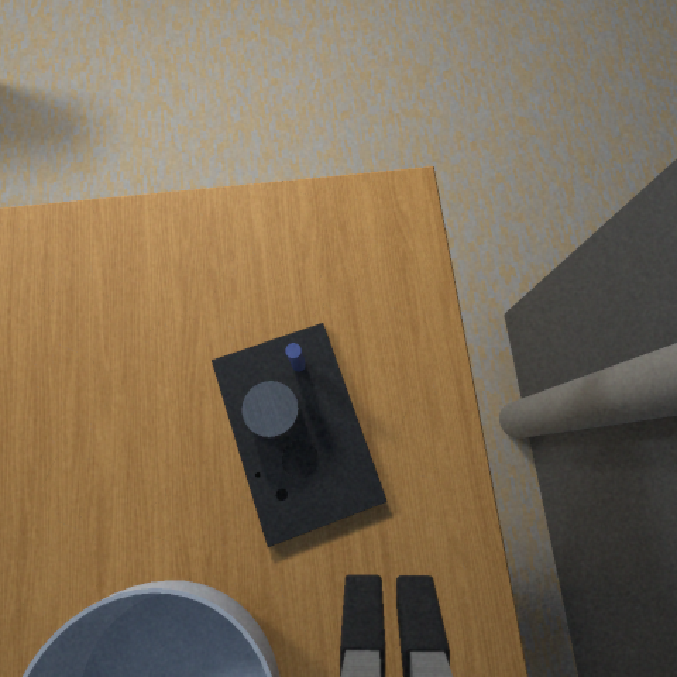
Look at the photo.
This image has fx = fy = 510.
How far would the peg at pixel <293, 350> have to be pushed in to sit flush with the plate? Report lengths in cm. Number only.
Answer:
6.4
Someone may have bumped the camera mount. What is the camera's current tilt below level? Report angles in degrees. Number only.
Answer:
76
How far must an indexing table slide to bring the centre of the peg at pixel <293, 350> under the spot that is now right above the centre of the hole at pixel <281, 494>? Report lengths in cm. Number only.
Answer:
12.4
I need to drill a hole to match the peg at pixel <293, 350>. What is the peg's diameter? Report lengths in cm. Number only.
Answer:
1.4
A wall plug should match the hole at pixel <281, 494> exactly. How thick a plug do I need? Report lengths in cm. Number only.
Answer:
1.1
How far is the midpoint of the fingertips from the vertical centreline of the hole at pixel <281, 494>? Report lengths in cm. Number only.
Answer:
6.5
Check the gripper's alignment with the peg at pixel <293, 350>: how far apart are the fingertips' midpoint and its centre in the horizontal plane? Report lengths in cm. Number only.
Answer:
13.9
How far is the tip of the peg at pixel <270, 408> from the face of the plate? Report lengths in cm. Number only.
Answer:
3.8
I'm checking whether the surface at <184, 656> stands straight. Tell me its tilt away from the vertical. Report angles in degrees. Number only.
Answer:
90
